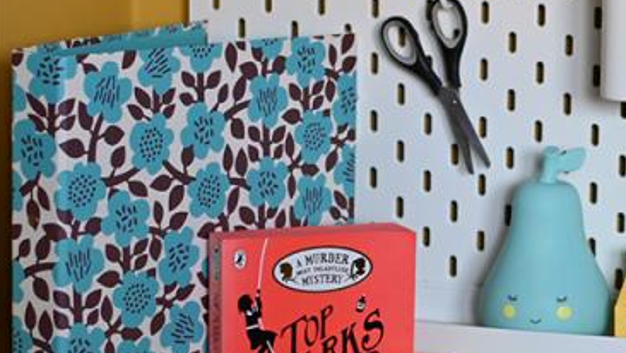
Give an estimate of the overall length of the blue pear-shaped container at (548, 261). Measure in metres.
0.12 m
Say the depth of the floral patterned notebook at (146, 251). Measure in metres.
1.66 m
